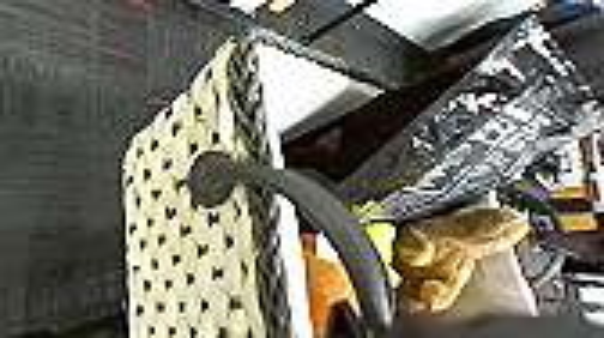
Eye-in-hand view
Q1. If I'm looking through this camera, how far away is the spot at pixel column 59, row 134?
A1. Its depth is about 85.2 cm.

Q2. which one is more distant the spot at pixel column 393, row 170 or the spot at pixel column 404, row 231
A2. My answer is the spot at pixel column 404, row 231.

Q3. The spot at pixel column 59, row 134 and the spot at pixel column 404, row 231: distance?
A3. The distance is about 92.3 cm.

